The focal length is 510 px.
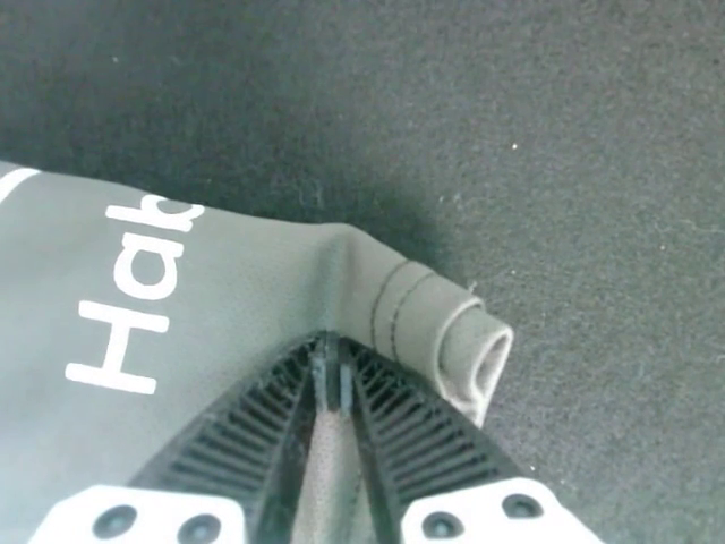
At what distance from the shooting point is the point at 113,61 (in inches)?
5.89

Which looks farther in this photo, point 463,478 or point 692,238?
point 692,238

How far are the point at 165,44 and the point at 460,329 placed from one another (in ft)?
0.386

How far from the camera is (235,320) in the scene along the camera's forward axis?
0.134 m

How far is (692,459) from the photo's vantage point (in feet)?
0.505

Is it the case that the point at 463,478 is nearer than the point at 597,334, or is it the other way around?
the point at 463,478

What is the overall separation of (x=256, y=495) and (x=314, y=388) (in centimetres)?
3.8

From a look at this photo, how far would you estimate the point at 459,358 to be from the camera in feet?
0.380

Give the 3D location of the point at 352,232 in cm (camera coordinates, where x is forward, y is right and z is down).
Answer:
(13.0, -0.7, -1.0)

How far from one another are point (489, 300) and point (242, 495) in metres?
0.093

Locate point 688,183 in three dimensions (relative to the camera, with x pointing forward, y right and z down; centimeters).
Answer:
(15.2, 9.1, -2.6)

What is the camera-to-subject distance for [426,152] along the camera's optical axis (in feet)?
0.497

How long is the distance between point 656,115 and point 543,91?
0.034 metres

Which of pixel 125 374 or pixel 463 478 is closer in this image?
pixel 463 478

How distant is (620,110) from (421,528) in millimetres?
131

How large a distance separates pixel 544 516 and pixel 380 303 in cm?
6.1

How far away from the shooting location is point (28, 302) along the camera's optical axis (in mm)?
132

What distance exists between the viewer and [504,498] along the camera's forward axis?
80 millimetres

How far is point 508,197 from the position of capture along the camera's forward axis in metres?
0.152

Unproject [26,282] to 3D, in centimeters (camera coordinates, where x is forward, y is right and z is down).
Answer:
(13.2, -9.1, 0.3)

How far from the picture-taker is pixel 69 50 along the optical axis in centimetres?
14.9
